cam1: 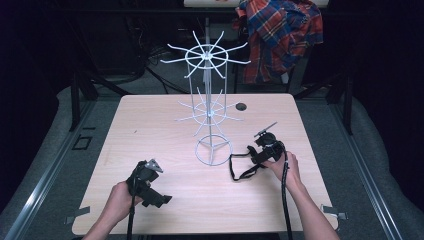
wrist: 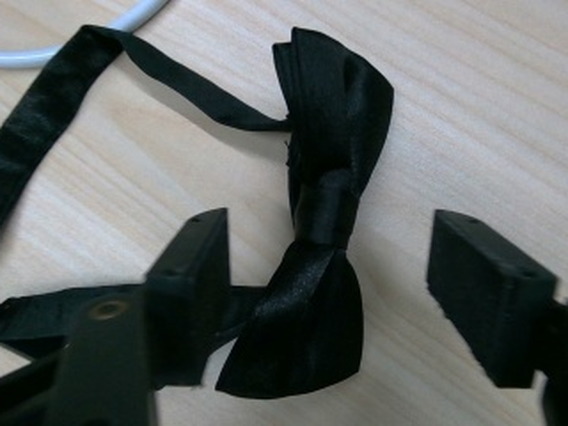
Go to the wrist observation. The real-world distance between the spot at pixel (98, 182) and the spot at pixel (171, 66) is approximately 5 cm.
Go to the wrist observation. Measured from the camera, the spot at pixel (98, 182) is 13 cm away.
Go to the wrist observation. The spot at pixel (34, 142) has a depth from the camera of 13 cm.
